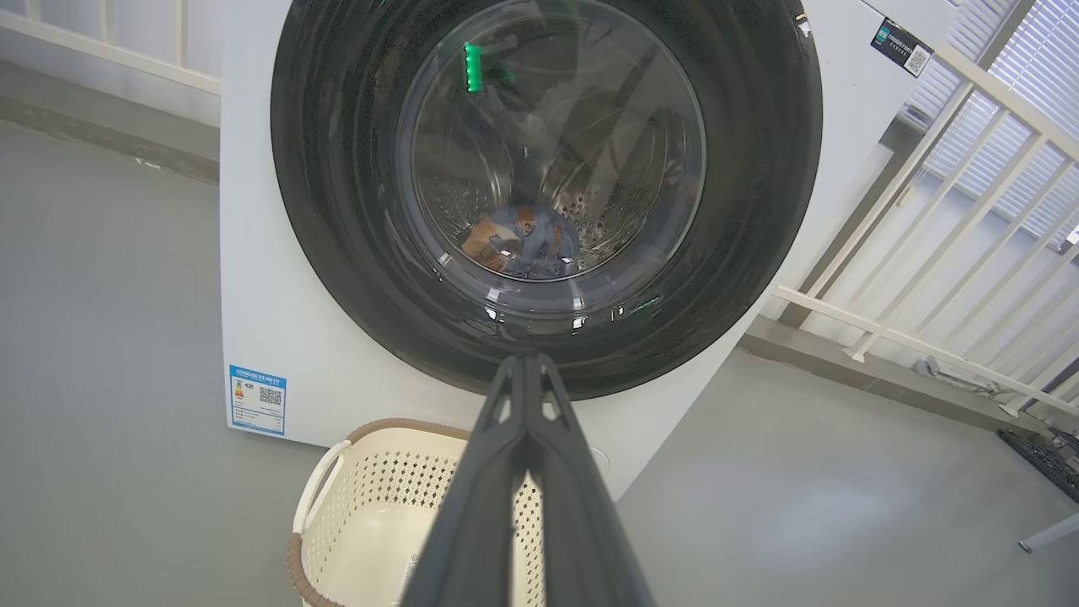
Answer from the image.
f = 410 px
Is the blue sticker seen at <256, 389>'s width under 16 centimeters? yes
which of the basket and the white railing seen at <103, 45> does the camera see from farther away the white railing
